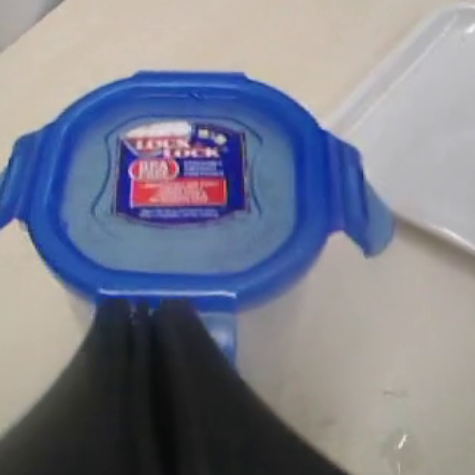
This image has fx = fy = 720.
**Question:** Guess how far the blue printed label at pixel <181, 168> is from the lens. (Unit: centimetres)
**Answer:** 19.3 centimetres

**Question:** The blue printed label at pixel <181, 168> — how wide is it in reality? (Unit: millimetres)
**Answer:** 34 millimetres

